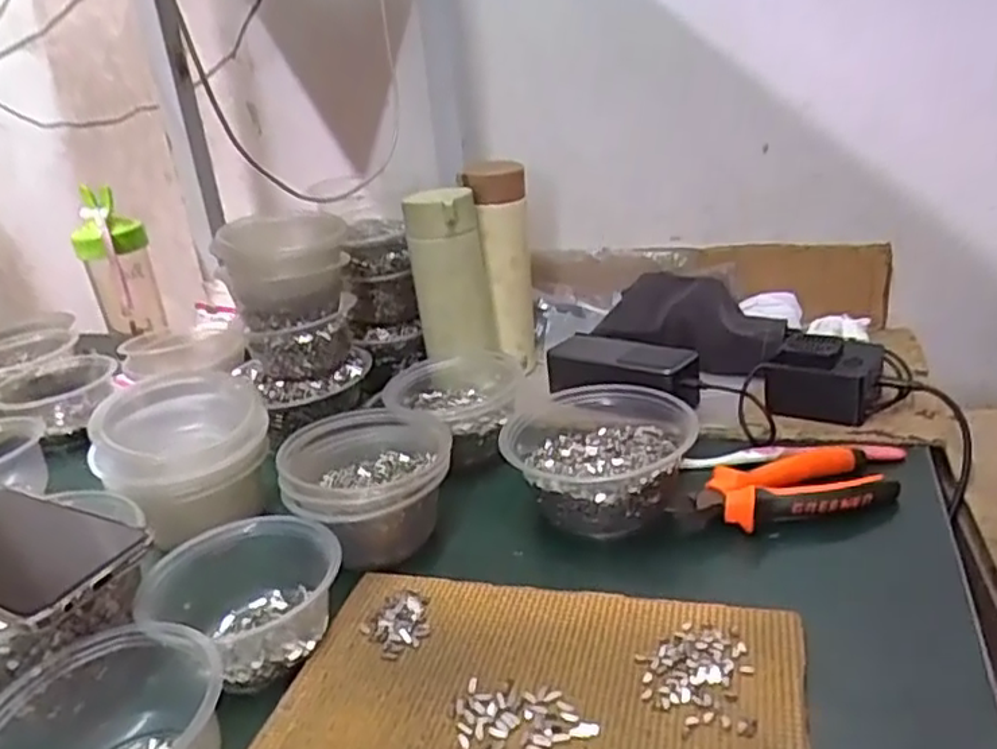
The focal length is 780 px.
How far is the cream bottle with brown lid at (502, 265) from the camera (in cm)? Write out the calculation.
Edges: (511, 160), (525, 368)
Actual span ≈ 20.5 cm
Span in the image = √((525 − 511)² + (368 − 160)²) = 208 px
Distance from the camera = focal length × actual span / span in the image = 780 × 20.5 / 208 = 76.9 cm
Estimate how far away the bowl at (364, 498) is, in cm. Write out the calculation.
Edges: (275, 468), (449, 468)
Actual span ≈ 12.3 cm
Span in the image = 449 − 275 = 174 px
Distance from the camera = focal length × actual span / span in the image = 780 × 12.3 / 174 = 55.1 cm
